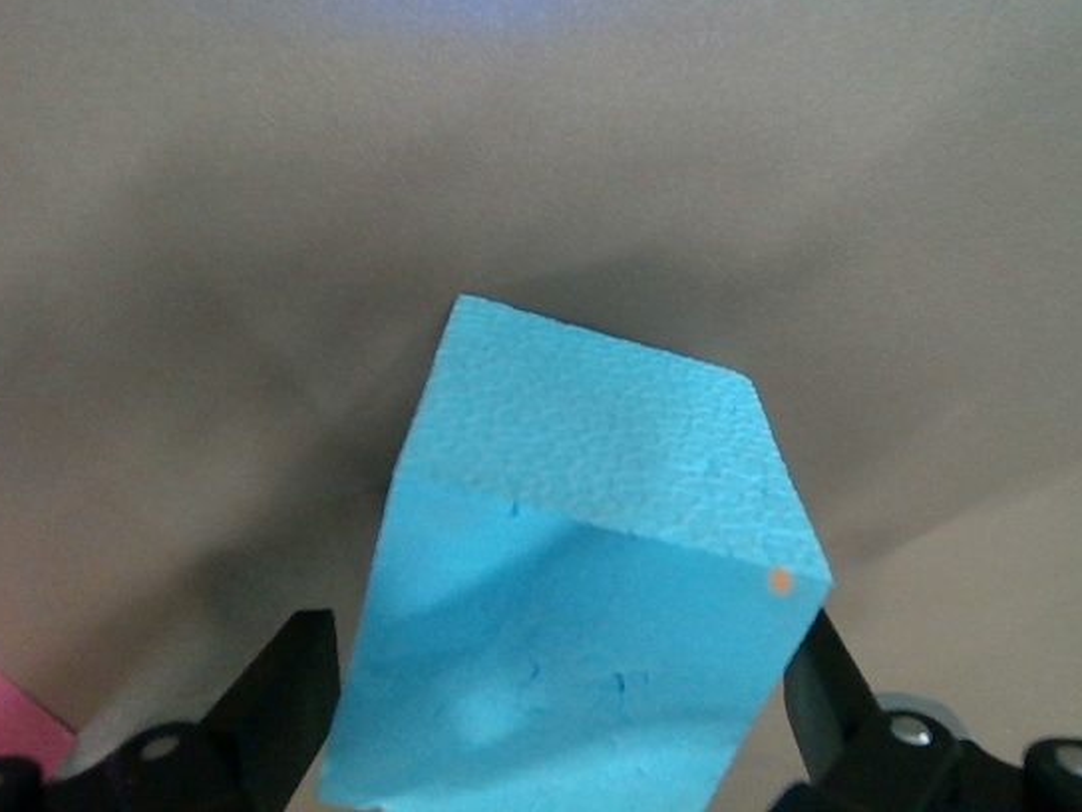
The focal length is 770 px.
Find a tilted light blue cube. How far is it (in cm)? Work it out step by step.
Location: (571, 633)
Opposite edges: (378, 544), (797, 649)
Size in the image = √((797 − 378)² + (649 − 544)²) = 432 px
True size ≈ 5.6 cm
Distance = focal length × true size ÷ size in the image = 770 × 5.6 ÷ 432 = 10.0 cm
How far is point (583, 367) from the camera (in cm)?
13.1
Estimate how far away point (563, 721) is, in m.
0.11
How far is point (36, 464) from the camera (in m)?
0.15
